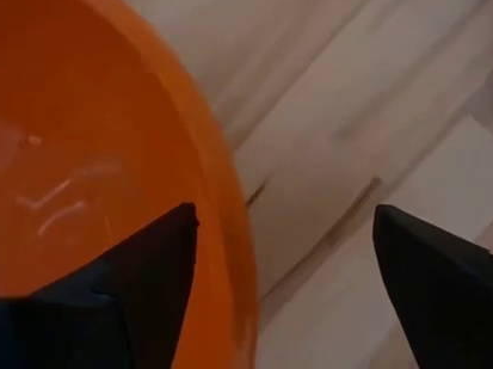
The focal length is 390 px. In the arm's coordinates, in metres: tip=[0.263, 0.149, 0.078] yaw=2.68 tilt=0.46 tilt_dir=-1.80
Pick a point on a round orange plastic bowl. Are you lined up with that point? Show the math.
Round orange plastic bowl: pixel (30, 142)
Spot straight below the gripper: (298, 213)
Offset right in the picture ~ -0.131 m
Offset up in the picture ~ 0.035 m
Picture right, in the arm's axes = (cos(yaw), sin(yaw)) = (cos(2.68), sin(2.68)) = (-0.895, 0.445)
Picture up, in the arm's axes = (-sin(yaw), cos(yaw)) = (-0.445, -0.895)
Move = offset right * picture right + offset up * picture up = -0.131 * (-0.895, 0.445) + 0.035 * (-0.445, -0.895) = (0.102, -0.090) m
New position = tip + move = (0.263, 0.149) + (0.102, -0.090) = (0.365, 0.059) m
Distance to move = sqrt(0.102**2 + (-0.090)**2) = 0.136 m
Lined up (within 0.02 m)? 0.136 >= 0.02, so no
